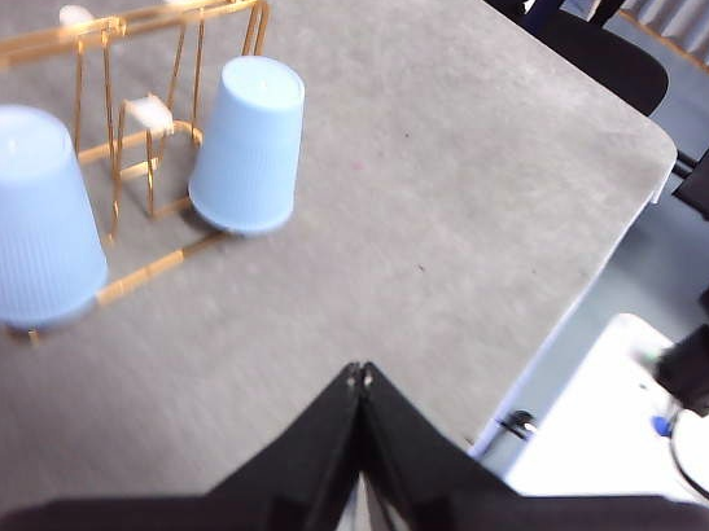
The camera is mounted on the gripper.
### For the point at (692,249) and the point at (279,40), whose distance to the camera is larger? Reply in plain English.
Of the point at (692,249) and the point at (279,40), the more remote from the camera is the point at (692,249).

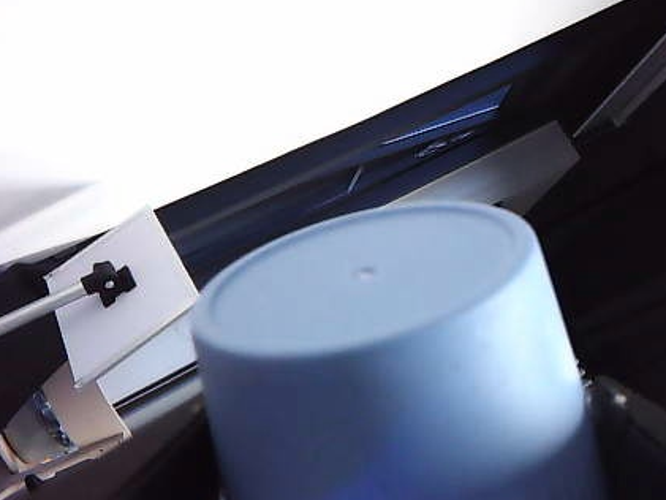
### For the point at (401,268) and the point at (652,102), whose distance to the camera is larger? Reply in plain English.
Of the point at (401,268) and the point at (652,102), the more remote from the camera is the point at (652,102).

